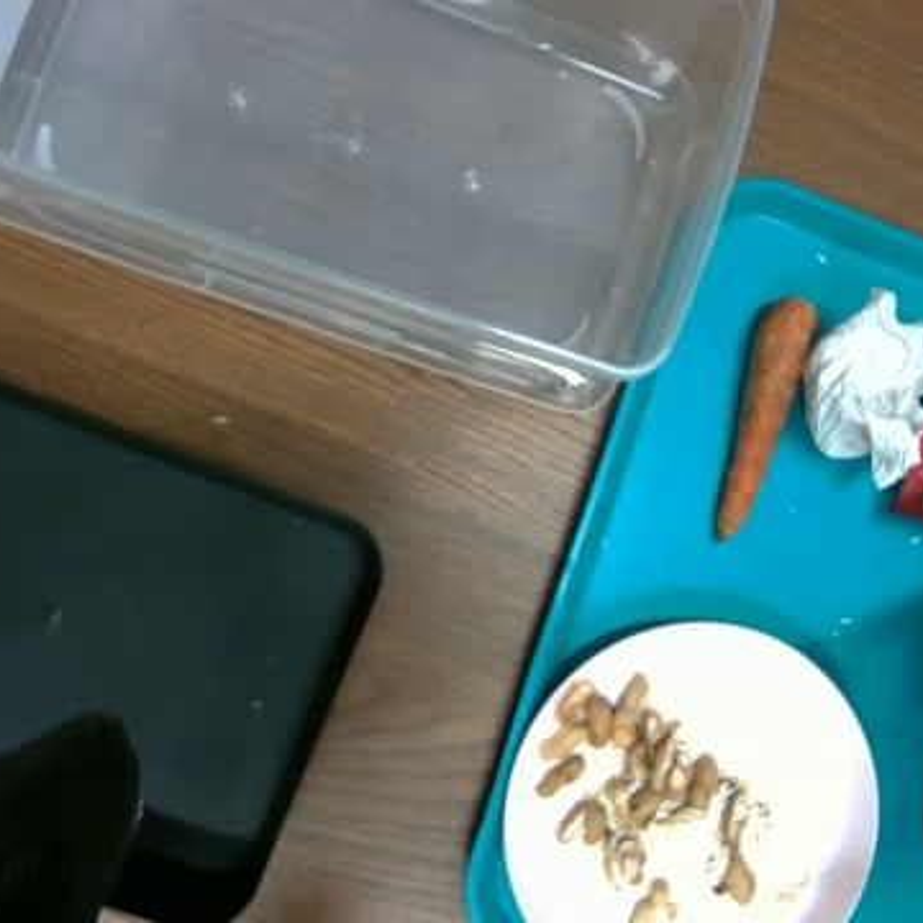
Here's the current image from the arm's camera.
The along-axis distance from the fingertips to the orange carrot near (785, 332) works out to 326 mm.
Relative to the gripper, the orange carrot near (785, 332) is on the right.
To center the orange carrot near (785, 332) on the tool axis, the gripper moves 123 mm right and 50 mm down.
